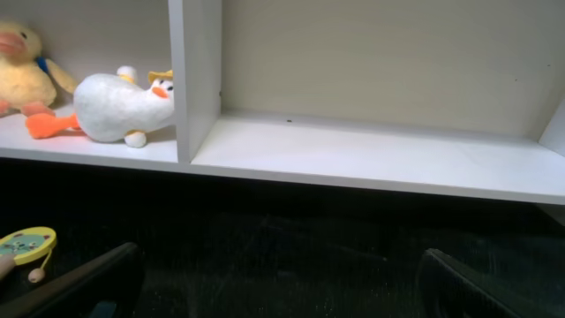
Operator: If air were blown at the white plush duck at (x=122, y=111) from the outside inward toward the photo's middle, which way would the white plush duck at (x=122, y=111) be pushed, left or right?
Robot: right
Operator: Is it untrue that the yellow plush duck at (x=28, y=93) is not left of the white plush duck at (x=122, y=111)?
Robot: yes
